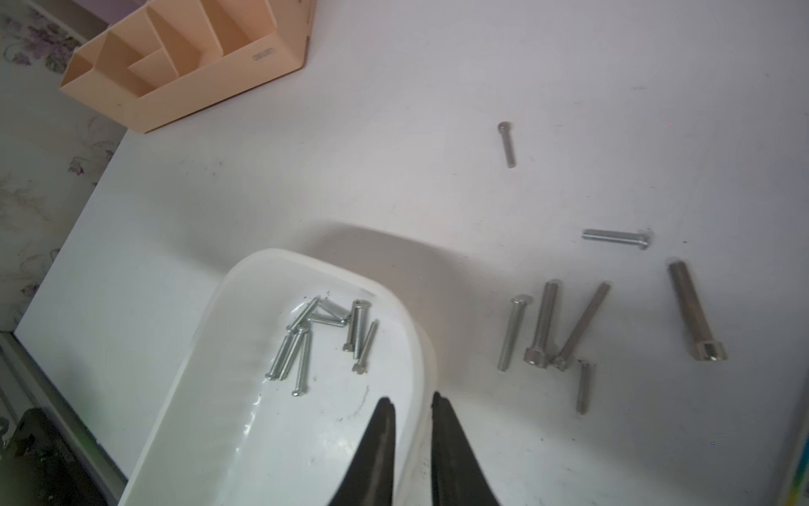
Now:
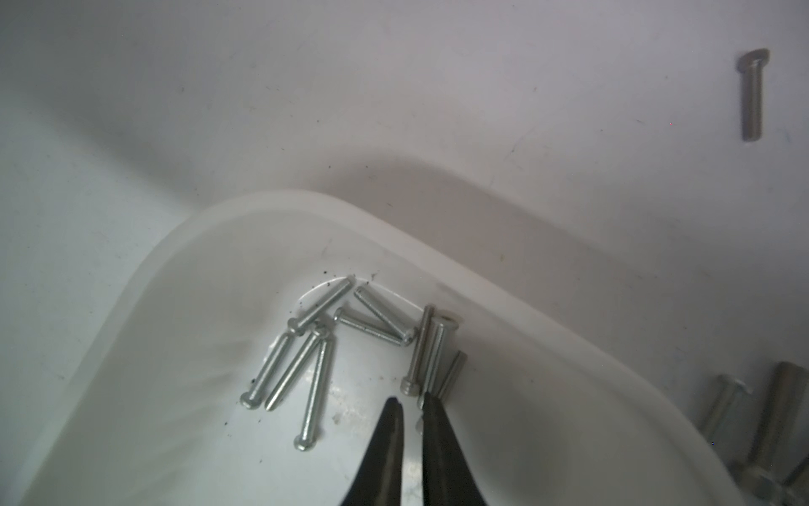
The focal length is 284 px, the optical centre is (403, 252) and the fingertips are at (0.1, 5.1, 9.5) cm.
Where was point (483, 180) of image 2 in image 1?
[379, 226]
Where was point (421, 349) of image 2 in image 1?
[352, 324]
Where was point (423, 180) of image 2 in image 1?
[350, 235]
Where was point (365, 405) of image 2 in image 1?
[329, 366]
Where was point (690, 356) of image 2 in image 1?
[497, 293]
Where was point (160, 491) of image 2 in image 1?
[226, 436]
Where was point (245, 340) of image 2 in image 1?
[265, 341]
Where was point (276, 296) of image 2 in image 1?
[280, 314]
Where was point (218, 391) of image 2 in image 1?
[253, 373]
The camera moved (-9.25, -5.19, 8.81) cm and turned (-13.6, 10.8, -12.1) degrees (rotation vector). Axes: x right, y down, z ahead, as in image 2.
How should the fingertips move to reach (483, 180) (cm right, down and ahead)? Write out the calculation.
In image 1: (379, 226)
Lens distortion: small
Without the rotation = (379, 226) rotated by (13.6, -10.8, 12.1) degrees = (335, 142)
Parallax in x = 335 - 483 = -148 px
Pixels from centre = 335 - 403 = -68 px
Depth = (focal length × move right - pixels from centre × move ahead) / parallax = (284 × (-9.25) - (-68) × 8.81) / (-148) = (-2627 - (-599.08)) / (-148) = -2027.92 / (-148) = 13.7 cm
Right of the camera ≈ 3.9 cm
Down from the camera ≈ -3.2 cm
Offset = (right, down, depth) - fingertips = (3.9, -3.2, 13.7) - (0.1, 5.1, 9.5) = (3.8, -8.3, 4.2) cm
Between the fingers? no
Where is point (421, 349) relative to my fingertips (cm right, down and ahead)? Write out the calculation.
In image 1: (352, 324)
Lens distortion: small
Without the rotation = (352, 324) rotated by (13.6, -10.8, 12.1) degrees = (289, 239)
Parallax in x = 289 - 421 = -132 px
Pixels from centre = 289 - 403 = -114 px
Depth = (focal length × move right - pixels from centre × move ahead) / parallax = (284 × (-9.25) - (-114) × 8.81) / (-132) = (-2627 - (-1004.34)) / (-132) = -1622.66 / (-132) = 12.3 cm
Right of the camera ≈ 0.8 cm
Down from the camera ≈ 3.9 cm
Offset = (right, down, depth) - fingertips = (0.8, 3.9, 12.3) - (0.1, 5.1, 9.5) = (0.7, -1.2, 2.8) cm
Between the fingers? no
